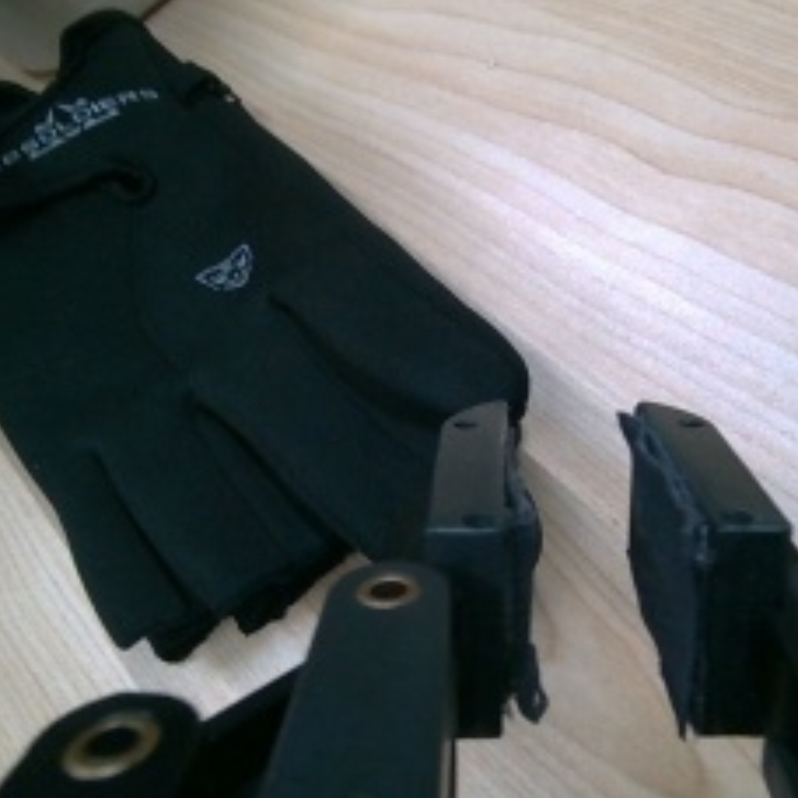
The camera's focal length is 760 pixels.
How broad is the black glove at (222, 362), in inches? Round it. 4 inches
